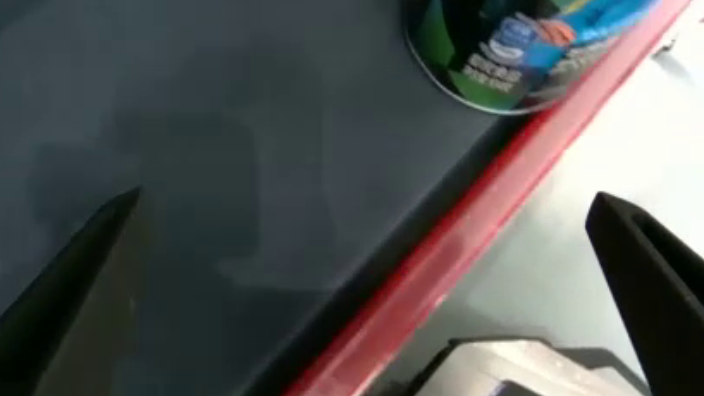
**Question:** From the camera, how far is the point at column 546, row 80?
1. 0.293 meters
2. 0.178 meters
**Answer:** 2.

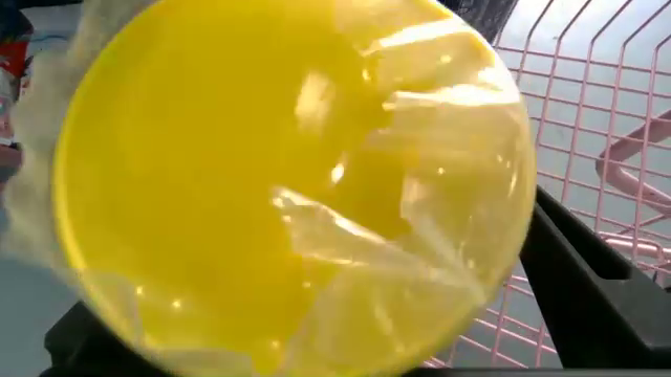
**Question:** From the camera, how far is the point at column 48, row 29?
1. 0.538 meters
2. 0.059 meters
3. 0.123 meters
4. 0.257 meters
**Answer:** 1.

